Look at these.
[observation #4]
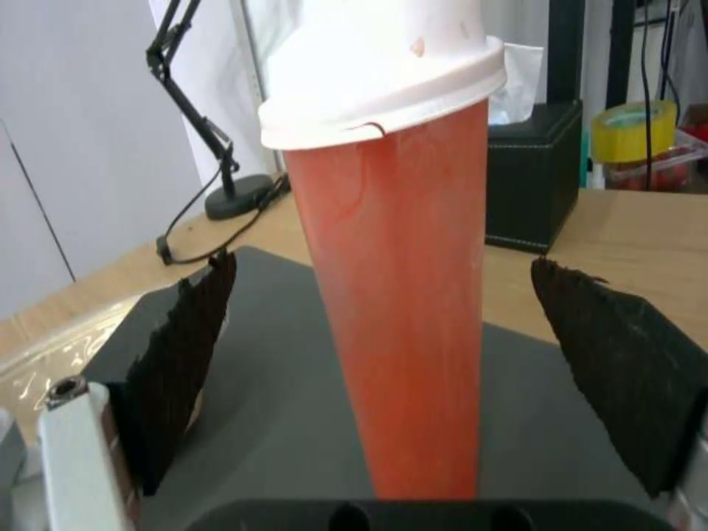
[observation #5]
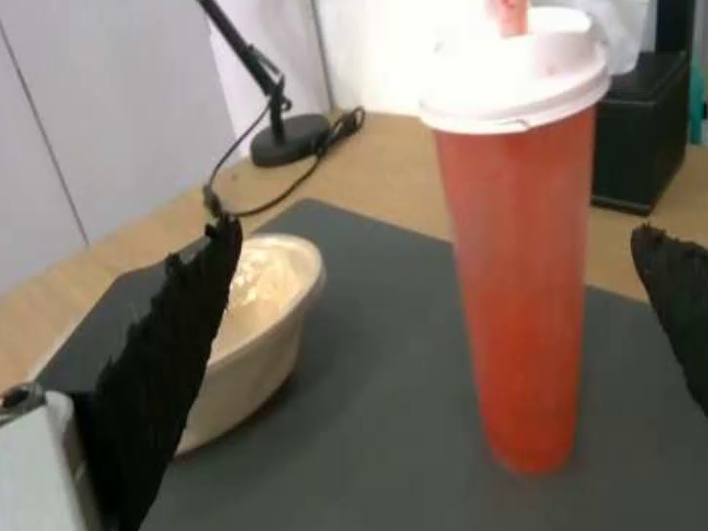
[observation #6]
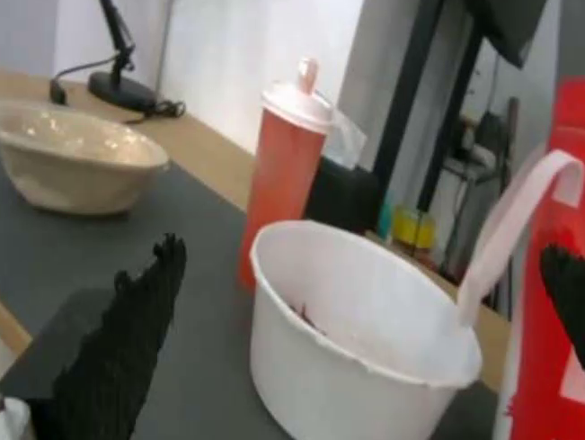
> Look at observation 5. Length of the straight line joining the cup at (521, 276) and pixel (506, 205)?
2.9 centimetres.
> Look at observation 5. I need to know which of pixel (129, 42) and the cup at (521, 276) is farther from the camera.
Pixel (129, 42).
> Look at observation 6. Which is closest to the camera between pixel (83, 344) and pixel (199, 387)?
Pixel (83, 344).
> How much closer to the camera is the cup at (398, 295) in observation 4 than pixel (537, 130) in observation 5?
6.2 centimetres.
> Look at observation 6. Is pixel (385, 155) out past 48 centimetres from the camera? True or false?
True.
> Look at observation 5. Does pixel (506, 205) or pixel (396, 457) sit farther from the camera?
Pixel (396, 457).
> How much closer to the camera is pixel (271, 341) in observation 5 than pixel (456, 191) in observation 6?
143.2 centimetres.
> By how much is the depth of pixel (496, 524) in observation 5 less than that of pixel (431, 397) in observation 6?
5.7 centimetres.
